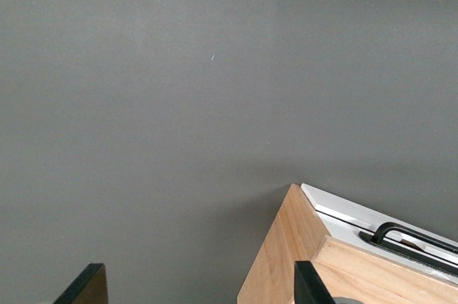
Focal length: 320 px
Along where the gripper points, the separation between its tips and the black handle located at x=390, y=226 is 25 cm.
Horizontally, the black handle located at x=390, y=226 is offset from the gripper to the right.
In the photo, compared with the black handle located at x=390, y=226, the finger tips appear lower.
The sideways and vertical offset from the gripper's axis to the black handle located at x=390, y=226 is 23 cm to the right and 5 cm down.
